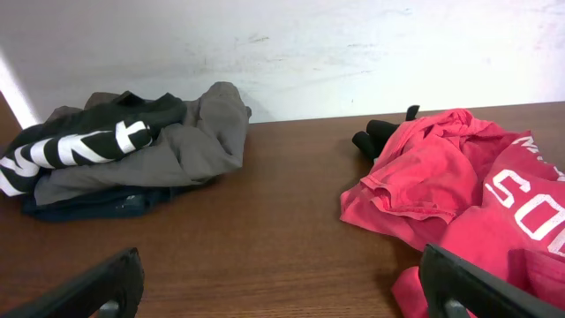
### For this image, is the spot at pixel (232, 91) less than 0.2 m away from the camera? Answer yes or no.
no

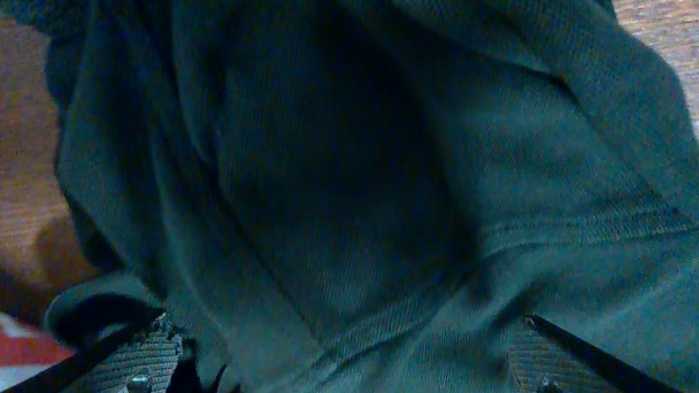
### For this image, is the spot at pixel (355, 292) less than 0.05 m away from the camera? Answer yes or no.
no

